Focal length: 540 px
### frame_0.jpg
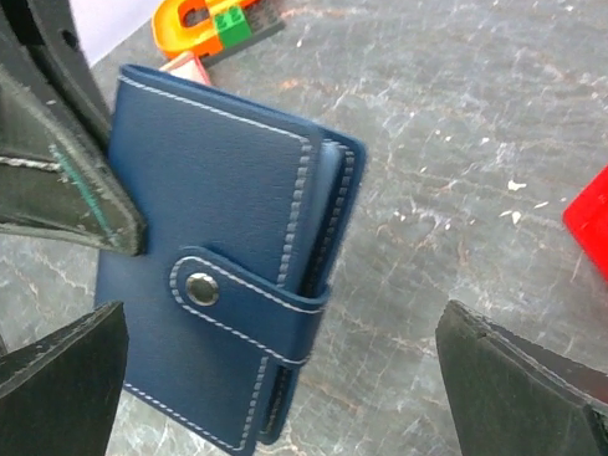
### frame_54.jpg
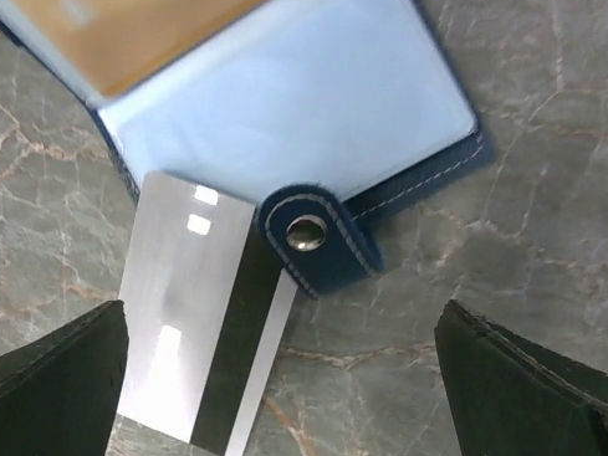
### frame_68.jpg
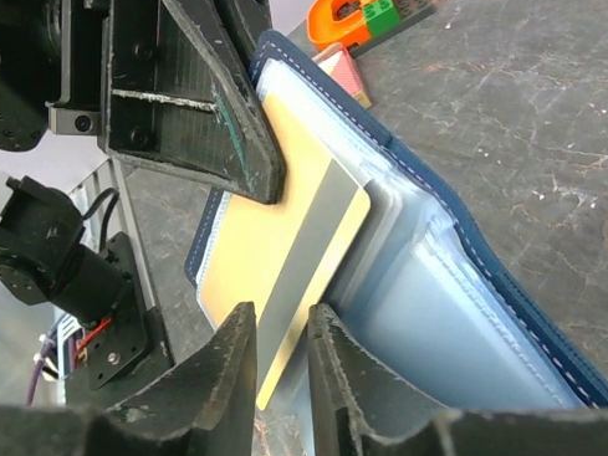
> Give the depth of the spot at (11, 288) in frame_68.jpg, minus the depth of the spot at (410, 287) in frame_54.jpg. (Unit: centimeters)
28.7 cm.
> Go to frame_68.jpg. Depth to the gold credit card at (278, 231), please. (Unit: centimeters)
15.4 cm.
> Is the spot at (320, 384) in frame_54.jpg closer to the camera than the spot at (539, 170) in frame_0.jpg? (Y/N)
Y.
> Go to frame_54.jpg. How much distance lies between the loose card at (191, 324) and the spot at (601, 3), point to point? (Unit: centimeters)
14.9 cm.
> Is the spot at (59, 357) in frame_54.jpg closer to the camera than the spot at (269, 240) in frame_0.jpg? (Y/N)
Y.
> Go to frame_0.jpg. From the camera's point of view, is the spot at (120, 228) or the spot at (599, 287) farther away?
The spot at (599, 287).
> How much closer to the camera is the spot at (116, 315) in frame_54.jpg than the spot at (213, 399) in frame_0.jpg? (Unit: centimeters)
2.5 cm.
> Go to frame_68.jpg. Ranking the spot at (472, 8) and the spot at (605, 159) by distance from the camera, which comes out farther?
The spot at (472, 8).
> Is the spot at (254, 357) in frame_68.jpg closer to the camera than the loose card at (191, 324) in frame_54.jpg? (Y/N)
Y.
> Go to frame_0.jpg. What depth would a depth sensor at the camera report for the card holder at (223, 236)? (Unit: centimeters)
15.1 cm.
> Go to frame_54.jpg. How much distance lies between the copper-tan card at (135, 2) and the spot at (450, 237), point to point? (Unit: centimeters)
10.9 cm.
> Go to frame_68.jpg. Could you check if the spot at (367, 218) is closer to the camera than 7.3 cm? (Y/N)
N.
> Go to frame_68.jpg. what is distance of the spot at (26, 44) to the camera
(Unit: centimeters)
27.1 cm.
